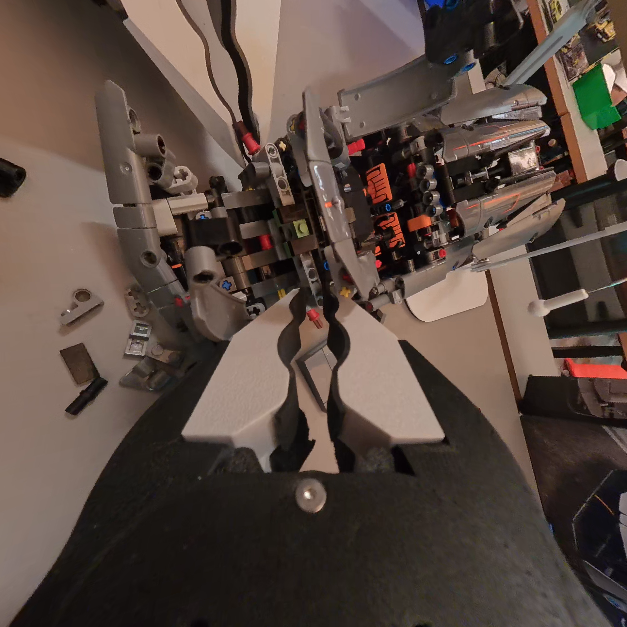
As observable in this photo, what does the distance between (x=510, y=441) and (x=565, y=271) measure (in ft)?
3.214

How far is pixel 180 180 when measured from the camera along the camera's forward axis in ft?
0.383

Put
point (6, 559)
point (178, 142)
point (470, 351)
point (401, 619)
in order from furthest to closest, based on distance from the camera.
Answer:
point (470, 351) > point (178, 142) > point (6, 559) > point (401, 619)

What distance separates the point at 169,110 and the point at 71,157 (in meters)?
0.061

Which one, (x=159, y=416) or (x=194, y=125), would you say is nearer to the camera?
(x=159, y=416)

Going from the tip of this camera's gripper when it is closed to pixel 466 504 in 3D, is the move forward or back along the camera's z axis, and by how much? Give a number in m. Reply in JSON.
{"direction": "back", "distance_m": 0.102}

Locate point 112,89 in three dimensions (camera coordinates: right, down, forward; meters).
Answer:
(-0.069, -0.077, 0.091)

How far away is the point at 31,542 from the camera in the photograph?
0.322ft

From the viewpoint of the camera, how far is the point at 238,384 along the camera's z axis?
0.077 meters

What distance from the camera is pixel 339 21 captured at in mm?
254

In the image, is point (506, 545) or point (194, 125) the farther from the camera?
point (194, 125)

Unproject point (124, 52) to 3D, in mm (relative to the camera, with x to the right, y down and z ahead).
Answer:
(-103, -142, 143)

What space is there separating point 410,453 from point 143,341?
12.4 cm

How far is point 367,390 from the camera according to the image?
0.247 ft

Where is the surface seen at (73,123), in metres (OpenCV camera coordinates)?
(-0.114, -0.091, 0.125)

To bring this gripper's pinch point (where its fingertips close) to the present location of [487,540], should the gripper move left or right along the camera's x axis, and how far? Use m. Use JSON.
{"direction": "right", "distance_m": 0.029}

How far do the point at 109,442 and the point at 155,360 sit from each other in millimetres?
38

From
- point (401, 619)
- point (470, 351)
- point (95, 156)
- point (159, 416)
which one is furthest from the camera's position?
point (470, 351)

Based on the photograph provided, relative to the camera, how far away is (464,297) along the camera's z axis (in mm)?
298

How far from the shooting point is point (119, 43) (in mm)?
142

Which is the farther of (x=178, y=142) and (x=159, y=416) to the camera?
(x=178, y=142)

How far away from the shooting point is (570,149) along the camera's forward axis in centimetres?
114.9

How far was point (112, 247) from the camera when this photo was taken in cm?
12.7

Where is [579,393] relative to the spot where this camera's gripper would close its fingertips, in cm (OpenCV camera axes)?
(31.2, 10.9, 15.7)

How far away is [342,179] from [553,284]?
122.8 centimetres

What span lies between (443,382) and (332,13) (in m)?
0.351

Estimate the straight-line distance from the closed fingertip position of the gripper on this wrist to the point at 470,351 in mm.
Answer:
232
